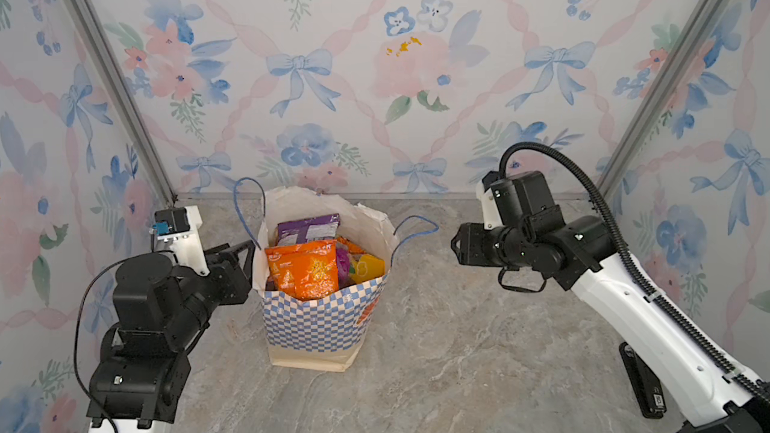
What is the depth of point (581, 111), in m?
1.066
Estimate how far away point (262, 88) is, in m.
1.025
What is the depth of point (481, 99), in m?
1.051
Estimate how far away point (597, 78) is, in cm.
100.9
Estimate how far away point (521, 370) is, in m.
0.924
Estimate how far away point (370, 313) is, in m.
0.815
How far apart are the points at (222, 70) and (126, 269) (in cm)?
66.2
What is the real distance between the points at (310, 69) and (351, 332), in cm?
58.1
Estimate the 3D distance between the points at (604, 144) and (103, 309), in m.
1.243
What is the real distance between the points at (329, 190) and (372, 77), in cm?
36.2
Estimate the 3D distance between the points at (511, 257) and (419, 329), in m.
0.408
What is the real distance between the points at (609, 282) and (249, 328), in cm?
72.3
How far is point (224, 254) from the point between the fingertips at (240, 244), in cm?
8.5
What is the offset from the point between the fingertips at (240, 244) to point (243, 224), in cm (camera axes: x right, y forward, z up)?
-1.7, 8.2, 3.4
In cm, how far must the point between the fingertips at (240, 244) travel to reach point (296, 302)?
13.1
